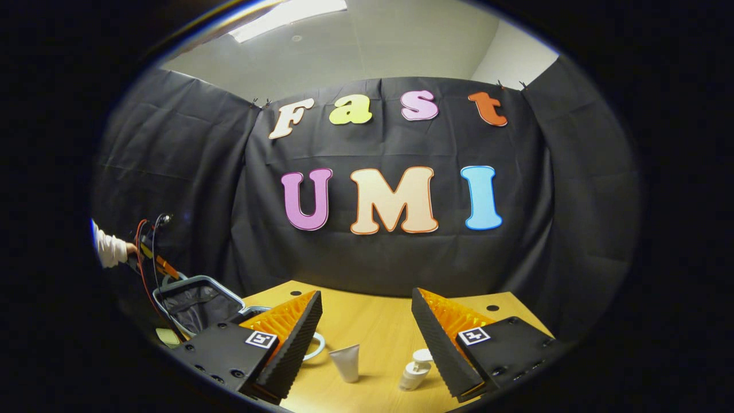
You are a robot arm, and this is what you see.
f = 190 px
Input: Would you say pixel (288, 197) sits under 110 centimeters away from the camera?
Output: yes
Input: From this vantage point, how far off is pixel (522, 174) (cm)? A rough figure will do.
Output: 61
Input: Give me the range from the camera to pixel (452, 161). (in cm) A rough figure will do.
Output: 73
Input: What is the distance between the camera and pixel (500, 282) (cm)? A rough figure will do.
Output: 62
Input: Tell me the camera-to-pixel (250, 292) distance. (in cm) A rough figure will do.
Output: 89
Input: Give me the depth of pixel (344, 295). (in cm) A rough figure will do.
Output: 77
